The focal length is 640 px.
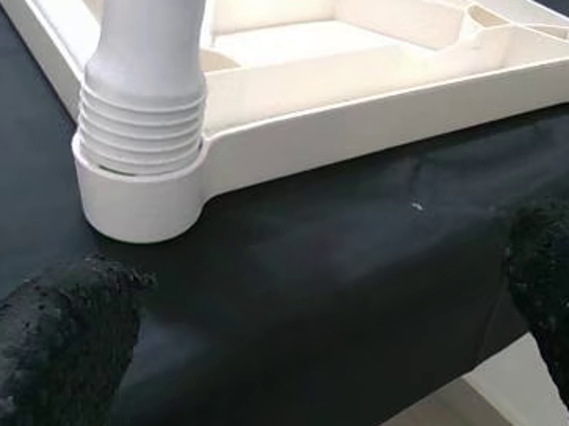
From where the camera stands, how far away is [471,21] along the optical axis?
0.44m

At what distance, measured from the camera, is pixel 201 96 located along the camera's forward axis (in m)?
0.24

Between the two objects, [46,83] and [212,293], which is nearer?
[212,293]

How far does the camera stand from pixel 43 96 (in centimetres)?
35.5

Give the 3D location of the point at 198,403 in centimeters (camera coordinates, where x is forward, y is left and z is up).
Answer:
(23.2, 3.1, -7.0)

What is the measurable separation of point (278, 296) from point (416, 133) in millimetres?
142

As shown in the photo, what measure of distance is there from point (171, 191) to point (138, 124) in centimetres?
3.3

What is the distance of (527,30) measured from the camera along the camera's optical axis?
0.44 meters

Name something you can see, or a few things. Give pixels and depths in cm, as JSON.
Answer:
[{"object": "socket", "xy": [138, 143], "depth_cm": 24.1}]

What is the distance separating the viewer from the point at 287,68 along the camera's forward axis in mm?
336

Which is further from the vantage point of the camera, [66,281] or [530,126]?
[530,126]

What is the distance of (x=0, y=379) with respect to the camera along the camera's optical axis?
0.06 m

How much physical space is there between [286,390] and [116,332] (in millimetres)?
179

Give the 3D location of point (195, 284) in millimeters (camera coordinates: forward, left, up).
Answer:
(260, 36, -29)

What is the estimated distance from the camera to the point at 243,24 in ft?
1.47

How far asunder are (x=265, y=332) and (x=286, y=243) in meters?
0.05

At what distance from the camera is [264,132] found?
0.29 m

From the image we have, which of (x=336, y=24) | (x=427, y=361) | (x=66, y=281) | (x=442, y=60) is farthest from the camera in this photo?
(x=336, y=24)
